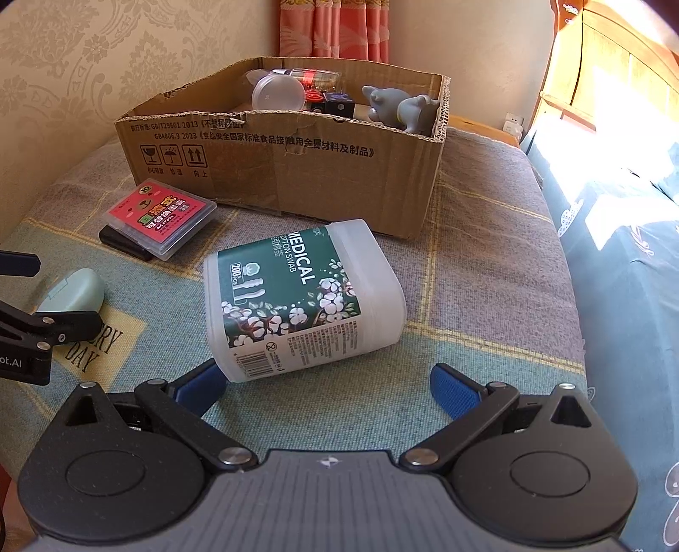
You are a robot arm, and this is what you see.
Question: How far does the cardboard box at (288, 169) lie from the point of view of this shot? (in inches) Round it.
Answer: 7 in

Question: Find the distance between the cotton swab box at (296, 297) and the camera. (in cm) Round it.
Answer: 13 cm

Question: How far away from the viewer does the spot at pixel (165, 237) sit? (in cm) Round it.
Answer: 18 cm

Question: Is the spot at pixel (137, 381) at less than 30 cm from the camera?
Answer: yes

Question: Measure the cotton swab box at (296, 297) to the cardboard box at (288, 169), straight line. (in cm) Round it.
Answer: 10 cm

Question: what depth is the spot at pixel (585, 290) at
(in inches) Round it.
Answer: 21 in

